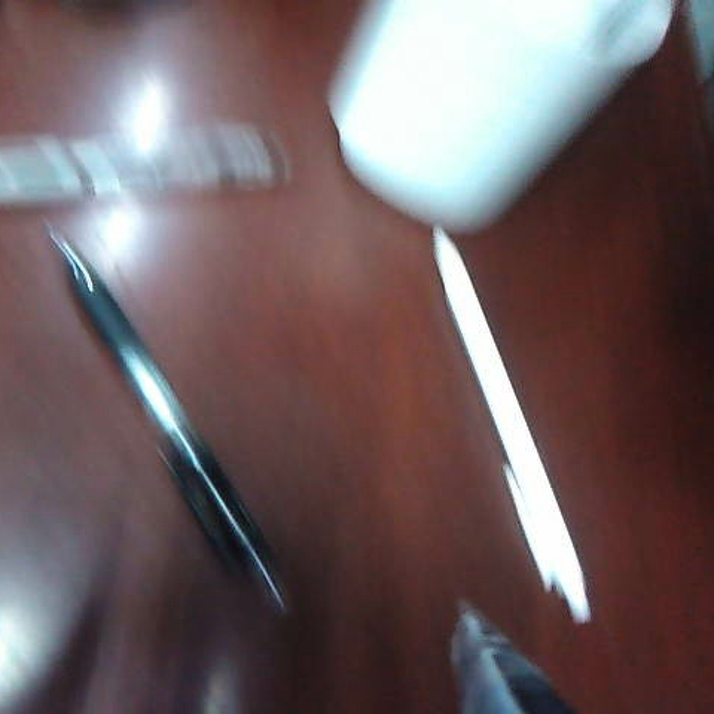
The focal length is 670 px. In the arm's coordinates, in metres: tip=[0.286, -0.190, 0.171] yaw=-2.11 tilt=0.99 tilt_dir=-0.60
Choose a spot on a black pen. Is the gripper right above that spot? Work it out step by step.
Black pen: pixel (168, 424)
Where the gripper would land: (188, 675)
Gap right in the picture: about -0.012 m
Gap up in the picture: about 0.077 m
Picture right, in the arm's axes = (cos(yaw), sin(yaw)) = (cos(-2.11), sin(-2.11)) = (-0.513, -0.858)
Picture up, in the arm's axes = (-sin(yaw), cos(yaw)) = (0.858, -0.513)
Move = gap right * picture right + gap up * picture up = -0.012 * (-0.513, -0.858) + 0.077 * (0.858, -0.513) = (0.072, -0.029) m
Target = tip + move = (0.286, -0.190) + (0.072, -0.029) = (0.358, -0.219) m
Distance to move = sqrt(0.072^2 + (-0.029)^2) = 0.078 m
Lined up (within 0.02 m)? 0.078 >= 0.02, so no
